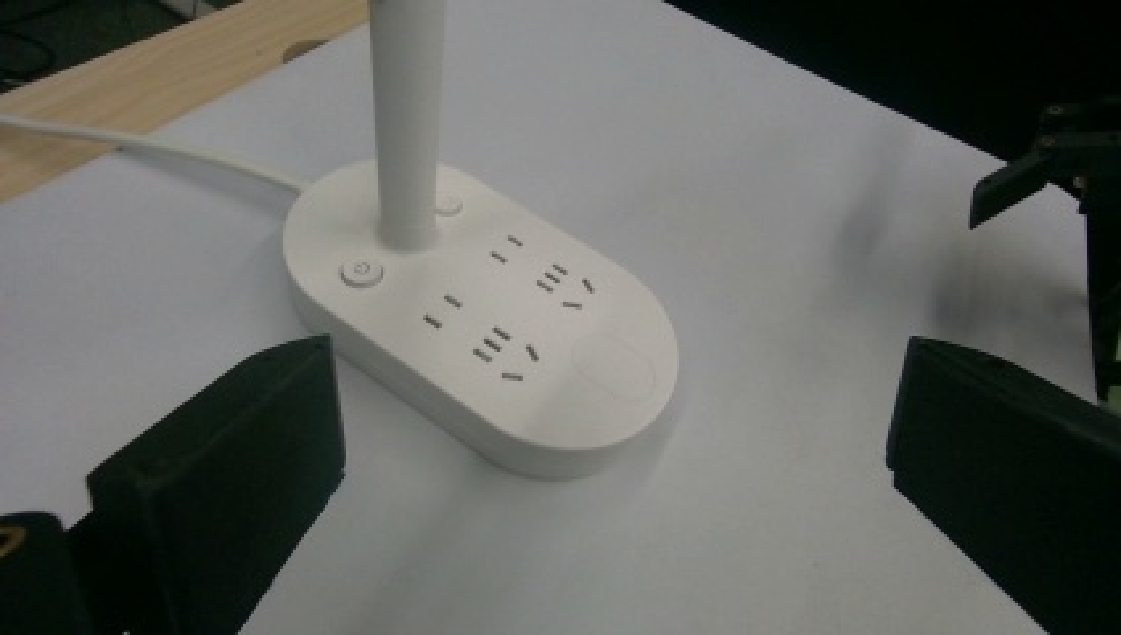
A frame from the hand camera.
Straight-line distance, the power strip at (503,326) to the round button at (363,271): 60 mm.
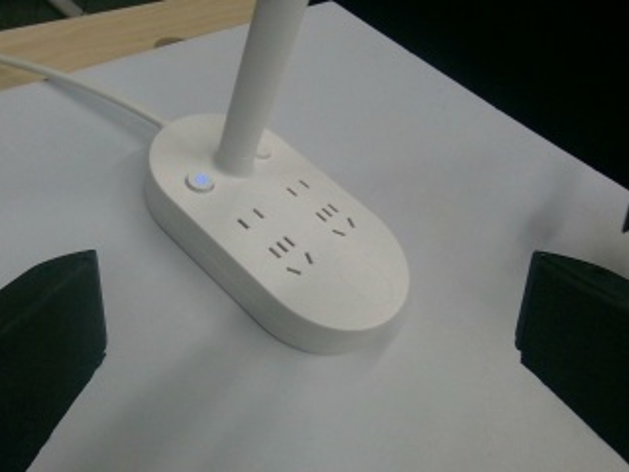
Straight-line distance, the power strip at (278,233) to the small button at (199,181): 53 mm.
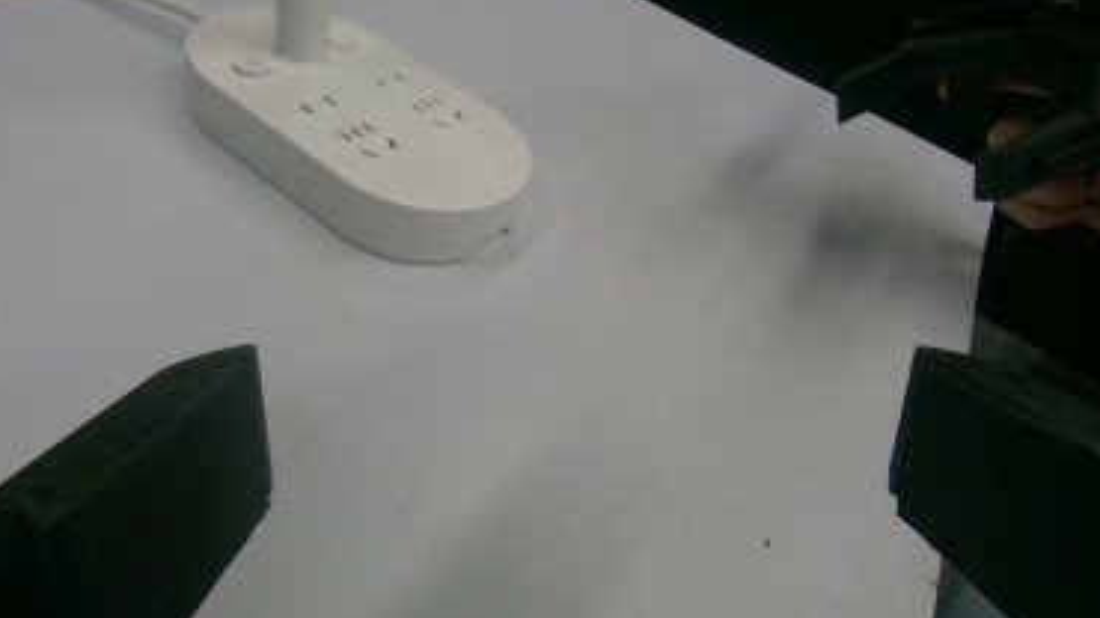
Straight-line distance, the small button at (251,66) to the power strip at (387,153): 77 mm.
